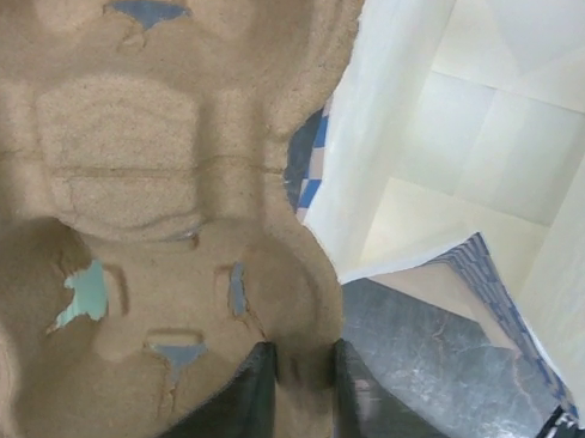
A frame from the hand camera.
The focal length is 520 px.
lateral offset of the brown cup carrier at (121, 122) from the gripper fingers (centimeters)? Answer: For the brown cup carrier at (121, 122): 3.7 cm to the left.
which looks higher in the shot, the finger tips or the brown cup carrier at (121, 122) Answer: In the shot, the brown cup carrier at (121, 122) appears higher than the finger tips.
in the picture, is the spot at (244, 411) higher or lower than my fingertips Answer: In the picture, the spot at (244, 411) appears lower than the fingertips.
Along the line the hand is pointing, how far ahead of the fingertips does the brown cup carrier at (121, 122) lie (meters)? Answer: The brown cup carrier at (121, 122): 0.014 m.
